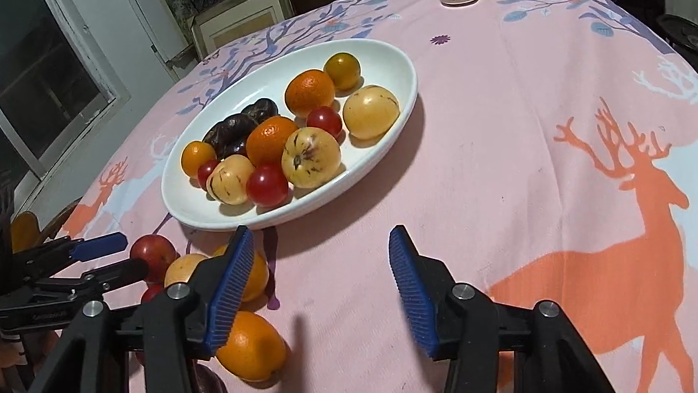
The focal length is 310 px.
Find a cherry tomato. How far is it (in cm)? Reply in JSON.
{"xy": [266, 187], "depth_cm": 20.6}
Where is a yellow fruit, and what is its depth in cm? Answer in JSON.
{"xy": [255, 351], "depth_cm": 12.3}
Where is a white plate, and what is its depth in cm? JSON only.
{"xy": [385, 65], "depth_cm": 28.0}
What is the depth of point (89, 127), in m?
1.133
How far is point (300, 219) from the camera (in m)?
0.211
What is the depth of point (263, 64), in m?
0.493
